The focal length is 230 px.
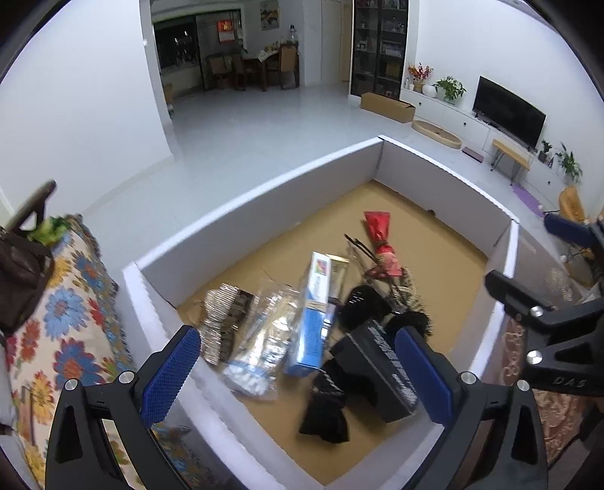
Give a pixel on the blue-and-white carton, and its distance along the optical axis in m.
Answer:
(315, 313), 0.211 m

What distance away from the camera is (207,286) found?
295 mm

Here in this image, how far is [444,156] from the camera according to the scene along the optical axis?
1.65 metres

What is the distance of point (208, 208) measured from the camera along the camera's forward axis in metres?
1.32

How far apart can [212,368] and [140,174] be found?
6.872 ft

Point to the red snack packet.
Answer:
(381, 237)

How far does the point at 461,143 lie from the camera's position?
5.855 feet

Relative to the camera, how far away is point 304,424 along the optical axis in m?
0.18

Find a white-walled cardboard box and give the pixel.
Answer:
(264,195)

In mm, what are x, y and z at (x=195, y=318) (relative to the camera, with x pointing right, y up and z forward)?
(-124, -70, 265)

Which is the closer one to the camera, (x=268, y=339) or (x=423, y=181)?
(x=268, y=339)

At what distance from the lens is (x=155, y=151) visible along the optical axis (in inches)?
63.31

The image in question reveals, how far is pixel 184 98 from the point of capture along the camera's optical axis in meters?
3.55

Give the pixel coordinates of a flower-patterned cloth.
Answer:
(72, 320)

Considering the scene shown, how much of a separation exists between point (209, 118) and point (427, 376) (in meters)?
3.36

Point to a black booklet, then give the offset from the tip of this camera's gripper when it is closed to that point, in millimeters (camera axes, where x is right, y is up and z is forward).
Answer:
(381, 369), offset (74, -58, 44)

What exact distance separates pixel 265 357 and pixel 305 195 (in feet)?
0.76

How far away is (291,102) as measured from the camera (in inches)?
108.32

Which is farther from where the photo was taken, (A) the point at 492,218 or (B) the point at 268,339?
(A) the point at 492,218

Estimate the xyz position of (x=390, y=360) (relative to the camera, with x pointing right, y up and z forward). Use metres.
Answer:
(0.084, -0.088, 0.181)

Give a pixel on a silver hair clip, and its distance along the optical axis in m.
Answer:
(219,320), 0.239 m

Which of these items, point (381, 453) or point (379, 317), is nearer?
point (381, 453)

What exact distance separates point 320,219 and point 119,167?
2.00 metres
